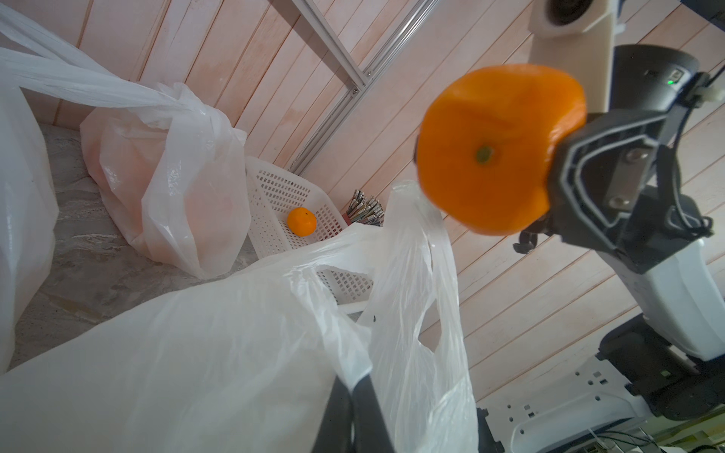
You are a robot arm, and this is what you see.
Question: Which of point (122,270) or point (336,183) is the shorter distance from the camera?
Answer: point (122,270)

Question: Point (71,159) is less than 60 centimetres from camera, true? (yes/no)
Answer: yes

Question: How far off is point (98,26) from whoever took this picture?
Answer: 34.9 centimetres

Question: Tell me the distance from the viewpoint to point (155,106).
Answer: 24.8 centimetres

Question: Quick check: how far is point (336,183) from point (71,159)?
Answer: 57.8 centimetres

Question: Which object, point (175,94) or point (597,365), has more distance to the camera?
Answer: point (597,365)

